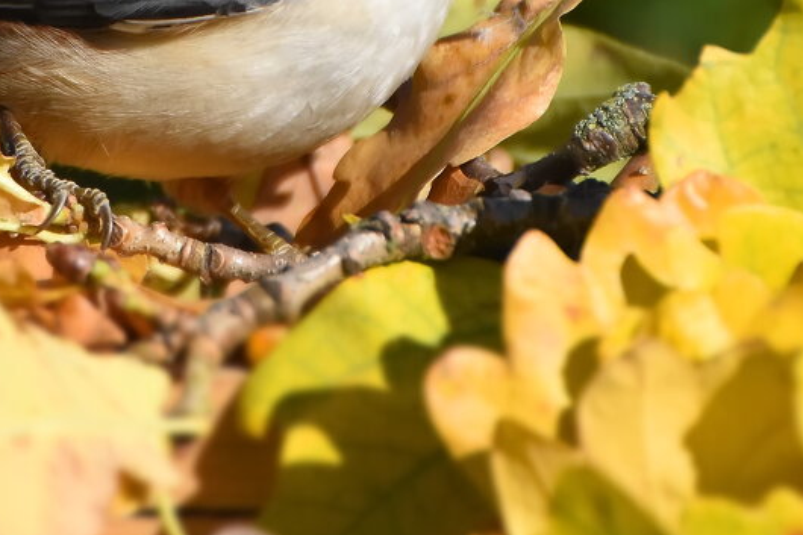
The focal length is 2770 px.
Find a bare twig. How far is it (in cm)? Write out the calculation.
Position in the image: (378, 249)
Endpoints: (171, 350), (600, 182)
Size in pixels = sqrt((600 - 171)^2 + (350 - 182)^2) = 461 px
Real size ≈ 5.9 cm
Depth = focal length * real size / size in pixels = 2770 * 5.9 / 461 = 35.5 cm
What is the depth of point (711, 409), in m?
0.316
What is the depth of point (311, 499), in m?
0.326
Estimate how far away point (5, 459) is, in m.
0.320
